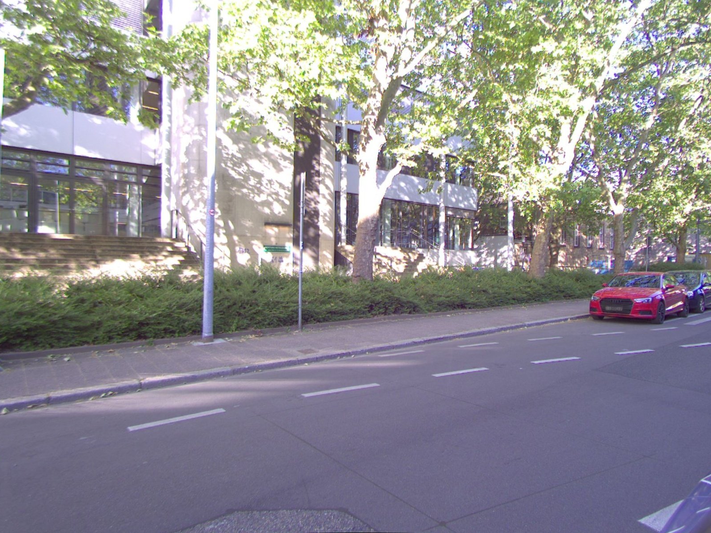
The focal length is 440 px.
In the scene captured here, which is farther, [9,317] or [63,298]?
[63,298]

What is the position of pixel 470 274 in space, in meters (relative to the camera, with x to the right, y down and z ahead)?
(4.23, 0.28, 16.15)

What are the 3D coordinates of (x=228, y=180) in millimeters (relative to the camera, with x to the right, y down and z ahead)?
(-4797, -3119, 16739)

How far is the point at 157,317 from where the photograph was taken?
785 cm

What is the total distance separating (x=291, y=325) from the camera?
30.7ft

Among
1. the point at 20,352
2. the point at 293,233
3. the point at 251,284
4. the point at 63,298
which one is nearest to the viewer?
the point at 20,352

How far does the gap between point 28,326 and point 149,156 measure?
14678mm

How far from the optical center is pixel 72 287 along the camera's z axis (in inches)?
320

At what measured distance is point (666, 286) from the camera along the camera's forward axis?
12472mm

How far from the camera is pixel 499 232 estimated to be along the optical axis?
4314 centimetres

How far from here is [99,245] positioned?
14249mm

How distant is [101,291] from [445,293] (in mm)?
8674

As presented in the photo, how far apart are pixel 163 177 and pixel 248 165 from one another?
122 inches

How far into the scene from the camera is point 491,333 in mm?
10135

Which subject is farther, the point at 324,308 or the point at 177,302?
the point at 324,308

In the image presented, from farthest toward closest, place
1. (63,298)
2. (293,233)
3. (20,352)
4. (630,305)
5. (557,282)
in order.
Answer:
1. (293,233)
2. (557,282)
3. (630,305)
4. (63,298)
5. (20,352)

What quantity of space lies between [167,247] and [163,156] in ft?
11.0

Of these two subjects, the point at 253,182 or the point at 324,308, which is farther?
the point at 253,182

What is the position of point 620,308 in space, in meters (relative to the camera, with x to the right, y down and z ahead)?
(7.42, 1.13, 12.28)

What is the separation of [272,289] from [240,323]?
1400mm

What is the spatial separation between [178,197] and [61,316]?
1075 cm

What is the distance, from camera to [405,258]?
22053mm

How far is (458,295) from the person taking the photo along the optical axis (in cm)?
1301
